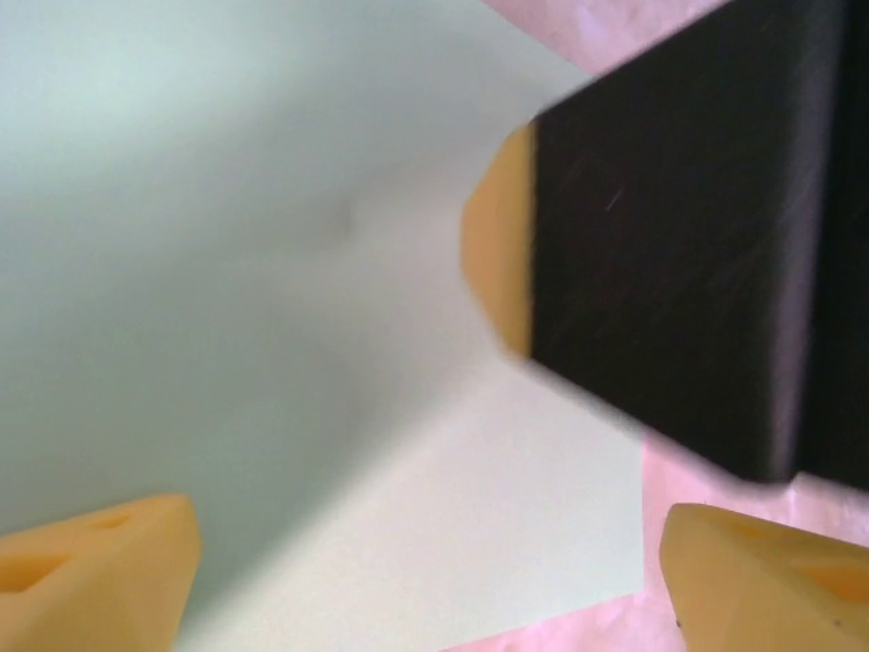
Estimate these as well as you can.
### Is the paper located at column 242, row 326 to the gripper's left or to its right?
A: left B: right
A

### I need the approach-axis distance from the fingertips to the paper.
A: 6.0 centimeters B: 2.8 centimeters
B

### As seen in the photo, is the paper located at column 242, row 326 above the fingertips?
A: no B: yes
B

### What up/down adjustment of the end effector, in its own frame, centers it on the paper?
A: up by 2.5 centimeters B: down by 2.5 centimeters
A

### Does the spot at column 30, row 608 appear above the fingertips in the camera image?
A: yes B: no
B

